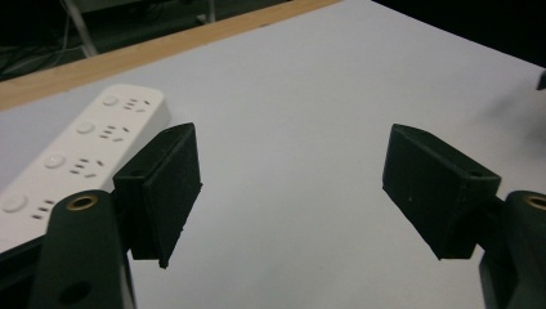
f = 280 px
Who's closer to the camera, pixel (x=245, y=252) or pixel (x=90, y=30)? pixel (x=245, y=252)
closest to cam between the strip at (x=71, y=155) and pixel (x=510, y=274)? pixel (x=510, y=274)
I'd like to know which is nearer the camera: pixel (x=157, y=241) or pixel (x=48, y=207). pixel (x=157, y=241)
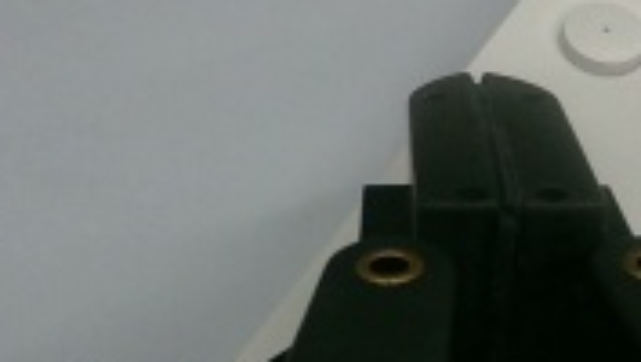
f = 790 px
Who's closer to the camera, pixel (x=418, y=323) or the round button at (x=602, y=38)? pixel (x=418, y=323)
closest to cam between pixel (x=175, y=153) and pixel (x=211, y=352)? pixel (x=211, y=352)
I'd like to know which is nearer the camera: pixel (x=574, y=153) or pixel (x=229, y=157). pixel (x=574, y=153)
